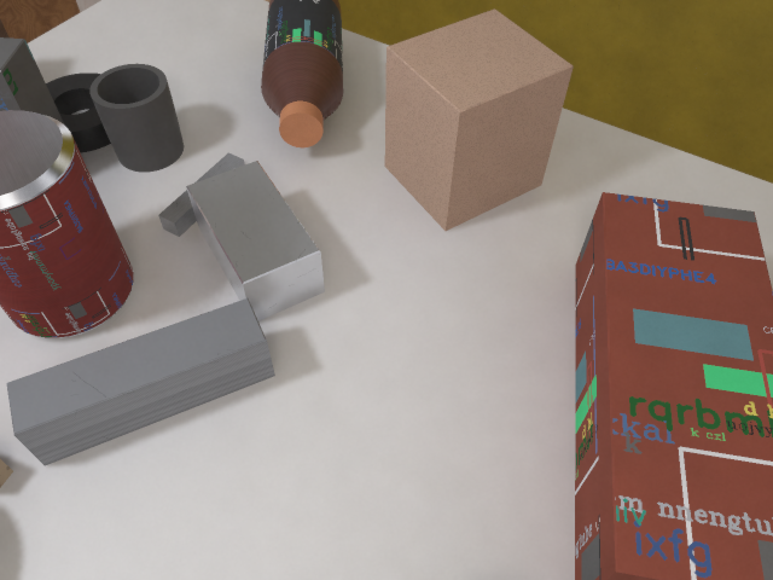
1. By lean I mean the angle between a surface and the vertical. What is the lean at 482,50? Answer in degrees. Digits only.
90
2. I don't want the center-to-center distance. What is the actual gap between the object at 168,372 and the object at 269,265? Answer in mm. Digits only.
9
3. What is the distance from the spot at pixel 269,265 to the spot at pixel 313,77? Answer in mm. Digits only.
162
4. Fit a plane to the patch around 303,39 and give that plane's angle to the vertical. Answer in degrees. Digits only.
84
